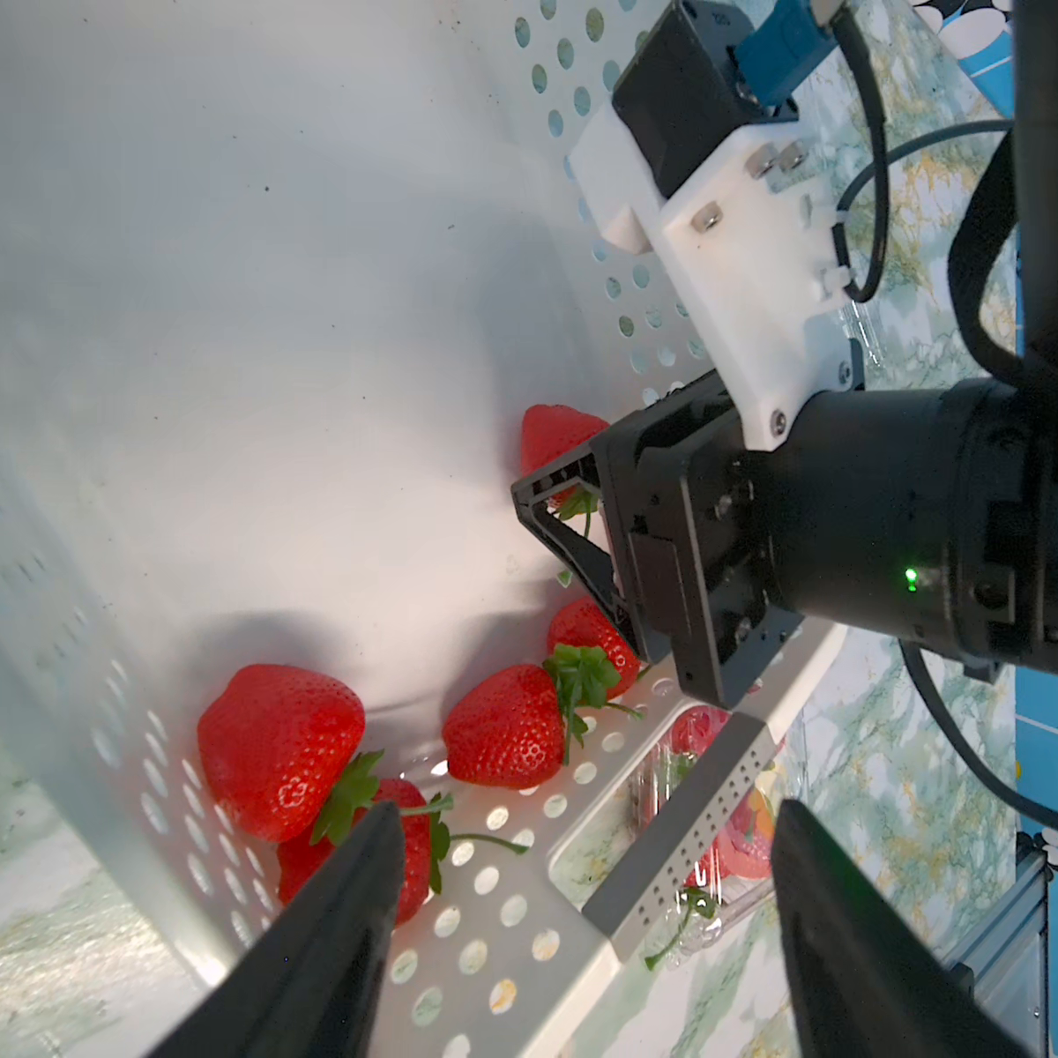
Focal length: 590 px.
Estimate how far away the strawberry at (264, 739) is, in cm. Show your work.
Real size: about 4.1 cm
Opposite edges: (209, 707), (336, 781)
Size in the image = sqrt((336 - 209)^2 + (781 - 707)^2) = 147 px
Depth = focal length * real size / size in the image = 590 * 4.1 / 147 = 16.5 cm
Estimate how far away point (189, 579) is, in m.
0.171
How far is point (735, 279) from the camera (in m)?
0.142
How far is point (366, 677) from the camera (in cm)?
20.2
